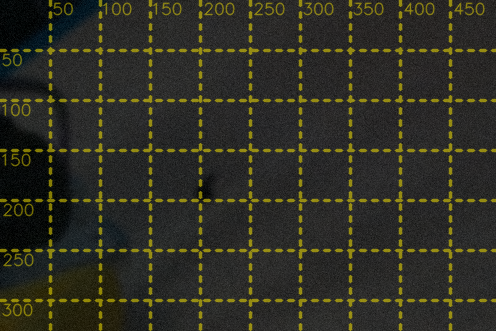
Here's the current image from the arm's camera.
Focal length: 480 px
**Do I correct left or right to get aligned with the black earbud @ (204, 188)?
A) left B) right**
A) left

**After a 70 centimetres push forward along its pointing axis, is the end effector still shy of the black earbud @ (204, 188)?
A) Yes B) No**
B) No

